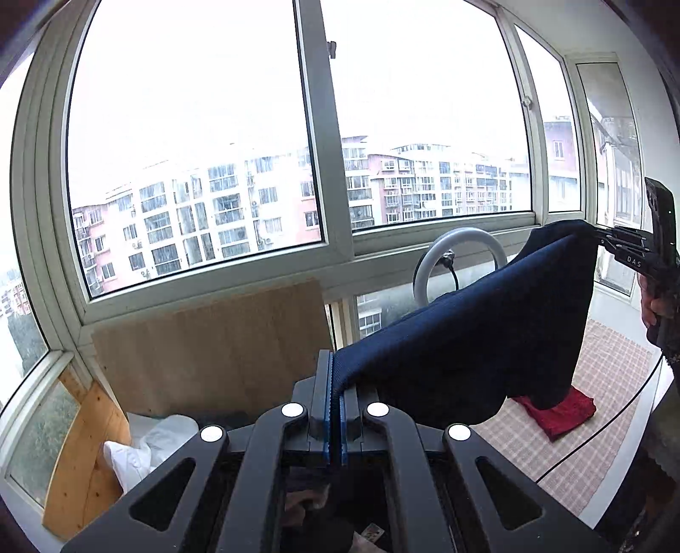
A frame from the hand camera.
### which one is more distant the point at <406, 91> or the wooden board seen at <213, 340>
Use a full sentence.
Between the point at <406, 91> and the wooden board seen at <213, 340>, the object deeper in the scene is the point at <406, 91>.

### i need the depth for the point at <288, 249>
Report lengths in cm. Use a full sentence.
The point at <288, 249> is at a depth of 57.5 cm.

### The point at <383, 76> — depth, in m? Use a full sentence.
Along the camera's viewing axis, the point at <383, 76> is 0.558 m out.

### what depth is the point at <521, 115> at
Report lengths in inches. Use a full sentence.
The point at <521, 115> has a depth from the camera of 26.7 in.

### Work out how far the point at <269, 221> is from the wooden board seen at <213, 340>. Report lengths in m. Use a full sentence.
The vector from the point at <269, 221> to the wooden board seen at <213, 340> has a length of 0.299 m.

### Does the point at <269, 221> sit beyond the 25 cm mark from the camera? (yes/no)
yes

